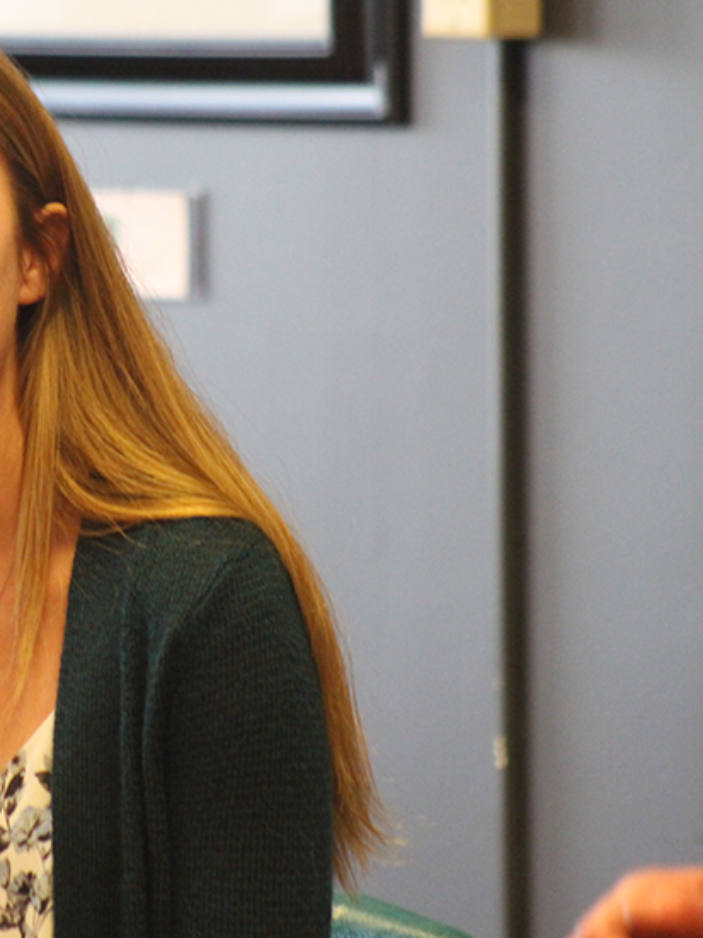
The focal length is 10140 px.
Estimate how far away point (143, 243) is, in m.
5.460
